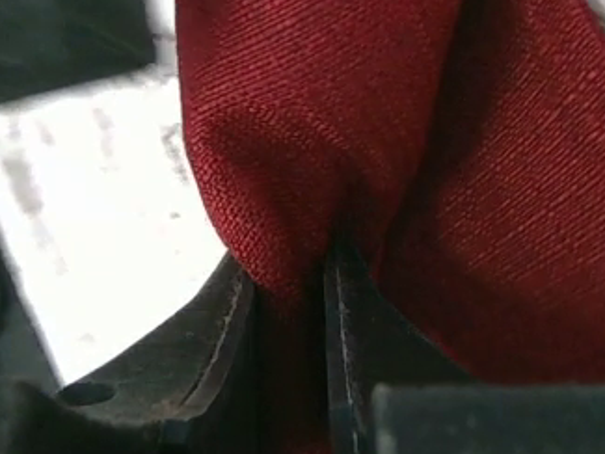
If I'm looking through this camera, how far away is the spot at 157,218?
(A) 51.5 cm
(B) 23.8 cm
B
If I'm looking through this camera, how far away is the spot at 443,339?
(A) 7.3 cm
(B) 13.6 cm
B
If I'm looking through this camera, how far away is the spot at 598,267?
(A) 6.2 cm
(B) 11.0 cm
B
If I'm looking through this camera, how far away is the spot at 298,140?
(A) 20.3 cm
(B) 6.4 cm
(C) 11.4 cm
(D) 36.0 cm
C
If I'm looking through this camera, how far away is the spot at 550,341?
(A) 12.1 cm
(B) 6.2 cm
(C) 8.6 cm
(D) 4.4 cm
A
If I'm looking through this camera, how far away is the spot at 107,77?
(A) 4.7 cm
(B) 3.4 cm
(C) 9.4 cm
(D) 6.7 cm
C
